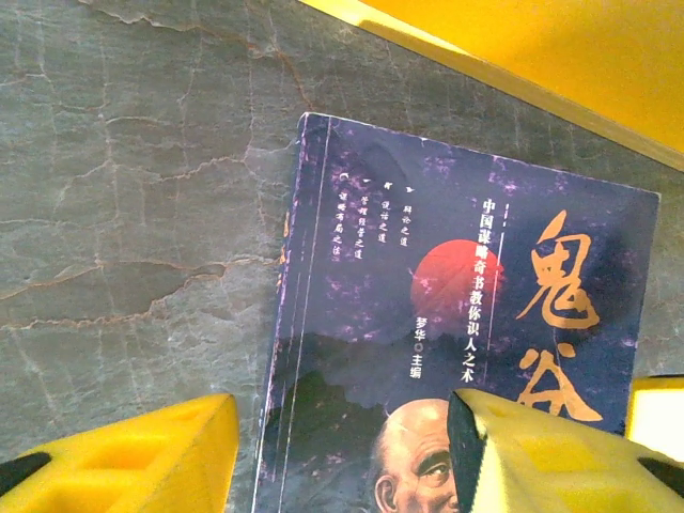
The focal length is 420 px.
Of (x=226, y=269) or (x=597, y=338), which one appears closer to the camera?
(x=226, y=269)

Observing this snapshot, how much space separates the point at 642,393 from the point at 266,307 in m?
0.162

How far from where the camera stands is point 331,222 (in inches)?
5.36

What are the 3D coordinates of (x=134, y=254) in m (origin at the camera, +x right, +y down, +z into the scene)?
(-0.062, -0.001, 0.129)

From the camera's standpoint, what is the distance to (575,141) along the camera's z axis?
0.205m

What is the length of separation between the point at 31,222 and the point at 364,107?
11.7 centimetres

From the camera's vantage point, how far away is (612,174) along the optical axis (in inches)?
8.42

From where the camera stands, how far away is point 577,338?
0.542ft

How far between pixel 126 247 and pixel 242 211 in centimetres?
3.7

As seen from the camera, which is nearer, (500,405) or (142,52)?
(500,405)

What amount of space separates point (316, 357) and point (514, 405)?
2.62 inches

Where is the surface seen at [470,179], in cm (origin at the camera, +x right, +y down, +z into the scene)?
(4.9, -2.9, 15.3)

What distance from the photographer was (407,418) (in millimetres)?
144

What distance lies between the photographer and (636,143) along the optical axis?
21.4 cm

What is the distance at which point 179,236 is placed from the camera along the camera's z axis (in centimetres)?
13.4

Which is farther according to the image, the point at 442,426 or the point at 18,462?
the point at 442,426

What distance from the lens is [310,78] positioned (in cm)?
15.4

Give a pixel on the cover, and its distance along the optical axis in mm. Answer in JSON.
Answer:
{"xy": [460, 289], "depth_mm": 152}
